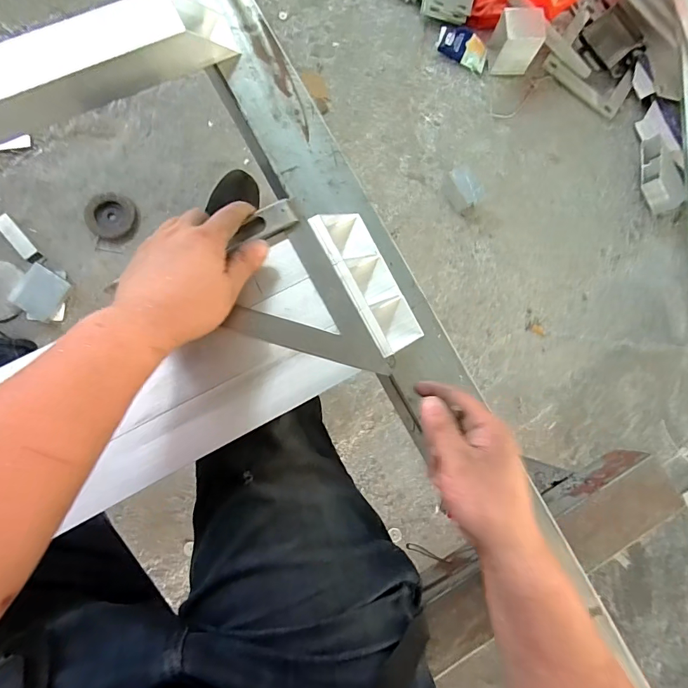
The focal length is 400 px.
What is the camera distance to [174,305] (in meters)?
0.29

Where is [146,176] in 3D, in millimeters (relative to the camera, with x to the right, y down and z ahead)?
(-415, -351, 848)

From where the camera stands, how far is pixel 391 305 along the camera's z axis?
43.7 cm

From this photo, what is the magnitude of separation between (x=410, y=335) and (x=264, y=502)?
22.4 cm

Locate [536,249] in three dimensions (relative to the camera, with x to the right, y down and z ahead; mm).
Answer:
(431, -212, 902)

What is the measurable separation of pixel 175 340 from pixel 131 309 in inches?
1.42

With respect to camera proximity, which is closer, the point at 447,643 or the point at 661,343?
the point at 447,643

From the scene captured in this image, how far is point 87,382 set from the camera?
0.806 ft

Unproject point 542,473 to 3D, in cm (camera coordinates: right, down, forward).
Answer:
(31.7, 20.6, 64.5)

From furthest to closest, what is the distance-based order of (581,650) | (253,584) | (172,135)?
(172,135) > (253,584) > (581,650)

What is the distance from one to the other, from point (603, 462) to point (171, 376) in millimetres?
582

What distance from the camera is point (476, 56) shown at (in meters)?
0.92

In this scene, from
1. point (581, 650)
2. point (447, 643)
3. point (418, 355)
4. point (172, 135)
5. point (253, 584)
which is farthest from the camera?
point (172, 135)

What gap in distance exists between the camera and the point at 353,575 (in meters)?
0.38

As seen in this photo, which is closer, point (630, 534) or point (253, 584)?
point (253, 584)

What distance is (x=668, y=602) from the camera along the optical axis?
843mm

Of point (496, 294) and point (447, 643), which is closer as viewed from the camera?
point (447, 643)

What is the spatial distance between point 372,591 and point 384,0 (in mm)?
1170

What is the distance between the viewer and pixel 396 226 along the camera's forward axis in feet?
2.89

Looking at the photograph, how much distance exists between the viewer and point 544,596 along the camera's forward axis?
0.27 m

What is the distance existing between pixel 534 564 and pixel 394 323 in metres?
0.25

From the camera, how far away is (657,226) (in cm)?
94.3

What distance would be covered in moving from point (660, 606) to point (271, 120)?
115.6 cm
